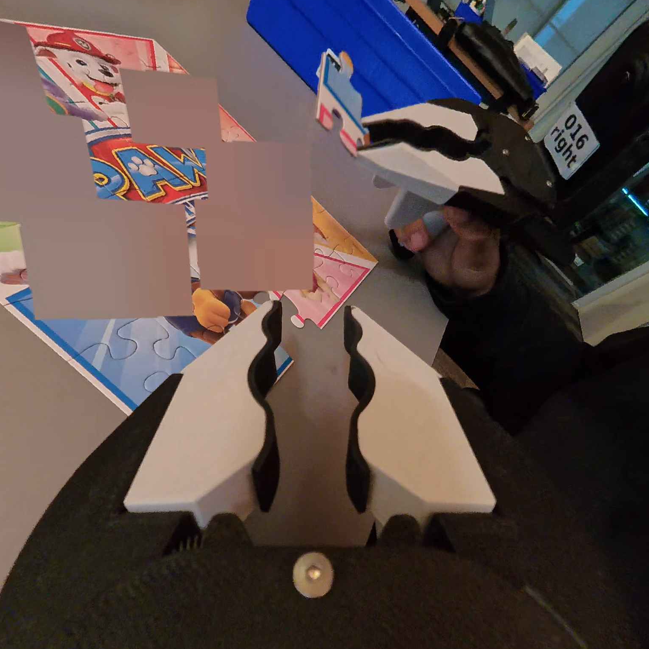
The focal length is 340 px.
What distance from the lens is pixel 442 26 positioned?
1360 mm

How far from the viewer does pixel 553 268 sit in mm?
3962

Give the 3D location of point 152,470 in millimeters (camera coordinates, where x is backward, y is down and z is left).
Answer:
(-67, 30, 35)

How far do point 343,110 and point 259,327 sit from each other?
130 mm

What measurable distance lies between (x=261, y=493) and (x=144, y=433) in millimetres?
30

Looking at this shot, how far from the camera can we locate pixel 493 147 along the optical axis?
23.6 cm

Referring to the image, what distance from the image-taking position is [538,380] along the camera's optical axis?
1.127 feet

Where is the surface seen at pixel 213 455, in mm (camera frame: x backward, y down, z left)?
(-70, 28, 24)

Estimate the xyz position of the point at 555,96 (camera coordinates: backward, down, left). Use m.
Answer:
(-5.249, -3.280, -3.331)

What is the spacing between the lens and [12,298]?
0.434 ft

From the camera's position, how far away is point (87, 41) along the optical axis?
24.6 centimetres

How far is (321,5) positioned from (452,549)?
51.5 centimetres

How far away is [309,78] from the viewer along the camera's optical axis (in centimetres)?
44.3

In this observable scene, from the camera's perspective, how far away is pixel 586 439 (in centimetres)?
23.5

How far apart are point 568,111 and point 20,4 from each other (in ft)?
1.190

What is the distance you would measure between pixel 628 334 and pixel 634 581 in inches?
9.95

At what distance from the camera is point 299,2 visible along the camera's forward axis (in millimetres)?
406

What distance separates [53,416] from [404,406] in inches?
4.82
